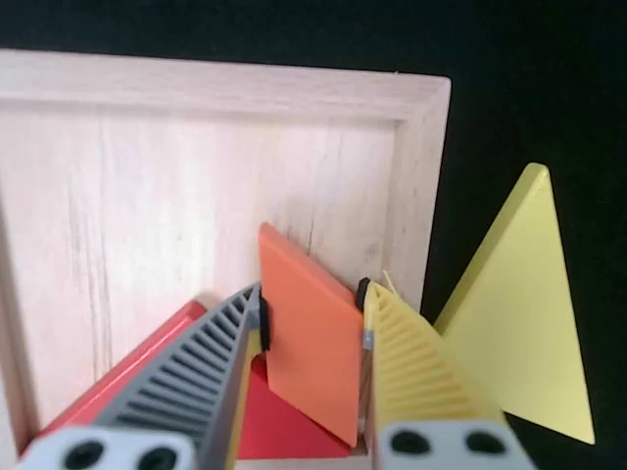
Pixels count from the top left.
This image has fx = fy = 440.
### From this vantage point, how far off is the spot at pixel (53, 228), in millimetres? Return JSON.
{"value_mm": 126}

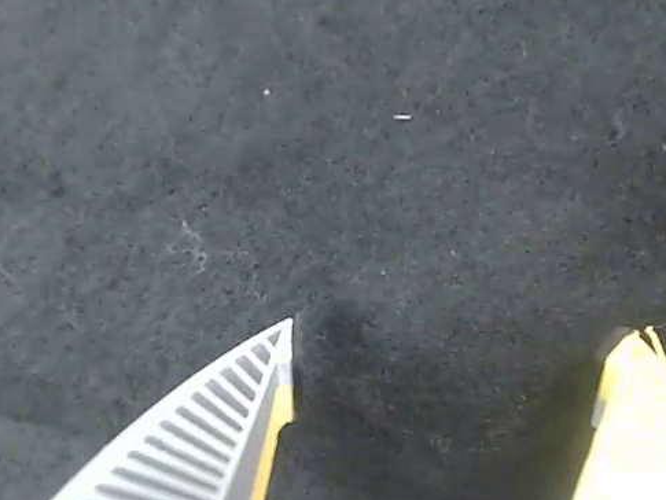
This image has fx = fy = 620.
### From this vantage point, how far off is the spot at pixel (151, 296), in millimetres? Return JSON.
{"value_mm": 131}

